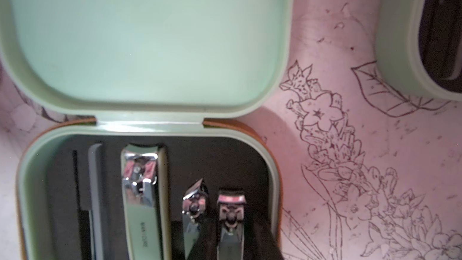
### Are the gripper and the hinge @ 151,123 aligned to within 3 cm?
Nope

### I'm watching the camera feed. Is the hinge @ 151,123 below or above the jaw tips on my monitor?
In the photo, the hinge @ 151,123 is above the jaw tips.

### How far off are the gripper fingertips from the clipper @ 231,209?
It measures 1.5 cm.

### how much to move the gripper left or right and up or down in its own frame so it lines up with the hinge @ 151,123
The gripper should go 3.4 cm left and 4.8 cm up.

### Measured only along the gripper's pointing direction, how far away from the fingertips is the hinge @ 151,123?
About 0.8 cm, forward only.

